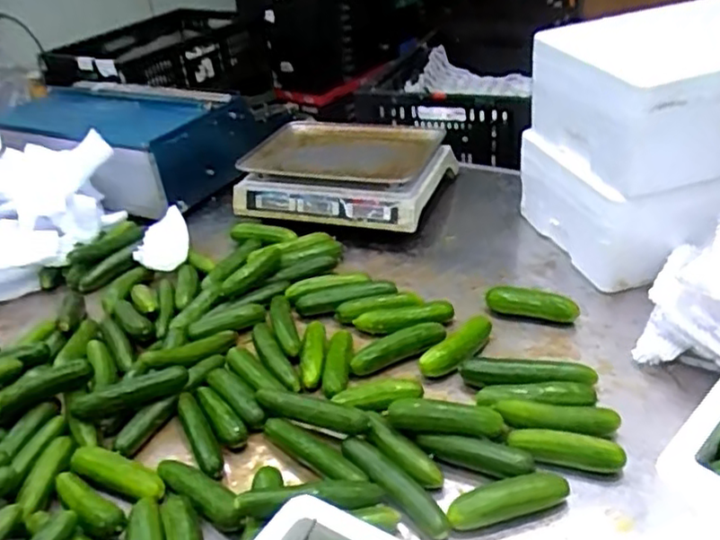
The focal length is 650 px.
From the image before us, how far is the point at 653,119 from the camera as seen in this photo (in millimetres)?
758

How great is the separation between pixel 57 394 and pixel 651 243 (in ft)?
2.60

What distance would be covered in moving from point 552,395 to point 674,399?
15.5cm

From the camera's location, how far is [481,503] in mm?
629

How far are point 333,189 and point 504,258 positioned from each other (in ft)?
1.01

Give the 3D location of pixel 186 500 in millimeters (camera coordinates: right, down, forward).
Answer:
(-180, 239, 678)

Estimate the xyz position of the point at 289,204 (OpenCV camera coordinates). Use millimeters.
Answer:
(-123, -114, 1141)

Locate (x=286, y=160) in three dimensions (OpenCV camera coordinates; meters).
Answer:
(-0.144, -0.216, 1.287)

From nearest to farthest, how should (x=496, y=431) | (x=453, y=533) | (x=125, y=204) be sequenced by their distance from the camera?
(x=453, y=533) < (x=496, y=431) < (x=125, y=204)

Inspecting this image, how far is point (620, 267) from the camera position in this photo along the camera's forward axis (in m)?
0.90

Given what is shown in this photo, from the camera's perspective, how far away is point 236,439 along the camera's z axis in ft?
2.47

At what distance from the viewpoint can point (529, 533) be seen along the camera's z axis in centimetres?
64.1

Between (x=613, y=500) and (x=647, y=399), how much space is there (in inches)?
6.43

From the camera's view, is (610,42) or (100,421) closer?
(100,421)

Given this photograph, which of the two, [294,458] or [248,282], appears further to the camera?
[248,282]

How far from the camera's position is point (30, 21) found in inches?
80.83

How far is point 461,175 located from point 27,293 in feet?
2.71

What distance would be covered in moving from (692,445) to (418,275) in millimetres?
542

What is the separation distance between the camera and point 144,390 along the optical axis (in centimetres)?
79.2

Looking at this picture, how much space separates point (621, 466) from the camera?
66.6cm

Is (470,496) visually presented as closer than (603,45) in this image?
Yes

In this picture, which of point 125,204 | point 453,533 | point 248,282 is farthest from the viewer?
point 125,204

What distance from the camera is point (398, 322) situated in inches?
34.87
